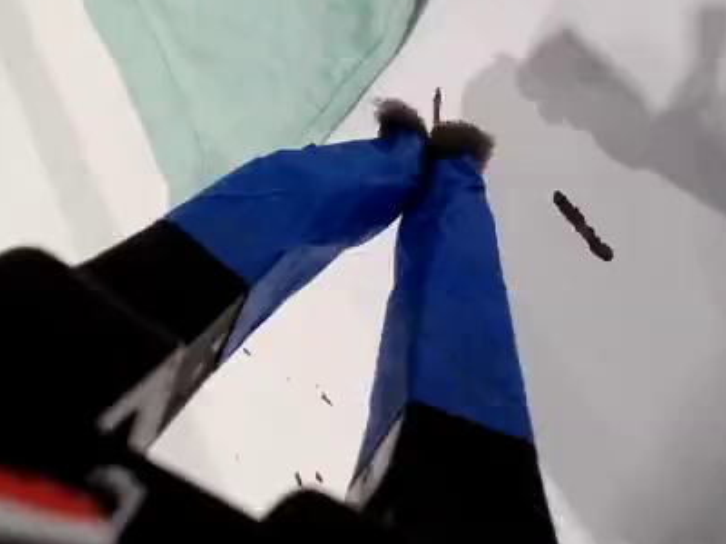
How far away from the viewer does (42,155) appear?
37.4cm

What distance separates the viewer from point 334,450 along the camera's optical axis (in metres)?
0.266

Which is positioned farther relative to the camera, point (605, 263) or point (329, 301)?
point (329, 301)

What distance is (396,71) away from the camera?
0.220m

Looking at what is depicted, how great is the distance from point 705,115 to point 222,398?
19.5 cm

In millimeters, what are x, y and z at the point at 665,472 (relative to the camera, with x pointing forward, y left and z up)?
(185, -63, -42)

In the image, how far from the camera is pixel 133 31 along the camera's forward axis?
0.997ft

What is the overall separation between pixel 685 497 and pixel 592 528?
0.026 metres

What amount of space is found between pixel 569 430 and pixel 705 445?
3.2cm

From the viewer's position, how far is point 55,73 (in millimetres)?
354

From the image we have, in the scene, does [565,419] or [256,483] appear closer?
[565,419]

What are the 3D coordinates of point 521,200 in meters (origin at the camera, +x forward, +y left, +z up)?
(0.199, -0.036, 0.016)

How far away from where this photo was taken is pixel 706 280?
170 millimetres

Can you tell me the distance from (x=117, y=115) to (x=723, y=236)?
227mm

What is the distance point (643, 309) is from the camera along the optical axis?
0.181 metres

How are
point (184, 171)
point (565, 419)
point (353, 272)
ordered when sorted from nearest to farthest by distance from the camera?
1. point (565, 419)
2. point (353, 272)
3. point (184, 171)

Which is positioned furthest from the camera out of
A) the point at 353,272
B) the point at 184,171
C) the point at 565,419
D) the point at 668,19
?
the point at 184,171

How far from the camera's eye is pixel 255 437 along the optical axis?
296mm

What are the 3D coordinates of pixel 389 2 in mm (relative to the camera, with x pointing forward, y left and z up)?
(214, -6, 66)

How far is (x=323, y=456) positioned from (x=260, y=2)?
13.4 cm

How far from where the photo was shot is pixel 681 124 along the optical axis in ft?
0.551

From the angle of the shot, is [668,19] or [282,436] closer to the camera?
[668,19]

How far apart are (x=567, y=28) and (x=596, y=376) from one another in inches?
2.95
